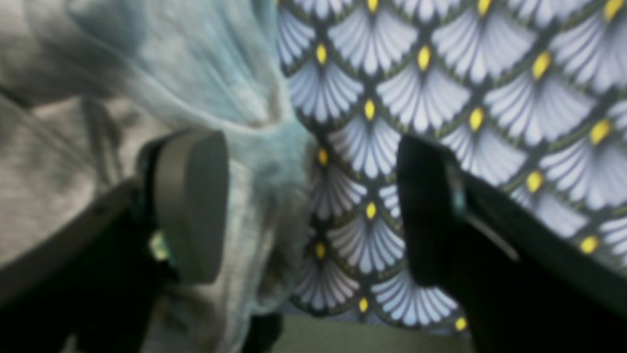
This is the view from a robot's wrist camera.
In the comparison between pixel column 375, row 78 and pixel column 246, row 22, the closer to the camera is pixel column 246, row 22.
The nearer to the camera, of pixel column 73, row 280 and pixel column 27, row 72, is pixel column 73, row 280.
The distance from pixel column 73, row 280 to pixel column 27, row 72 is 10.5 cm.
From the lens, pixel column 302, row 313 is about 16.1 cm away.
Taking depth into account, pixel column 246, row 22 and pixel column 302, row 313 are 11.9 cm apart.
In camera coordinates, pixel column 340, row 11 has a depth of 13.9 cm.
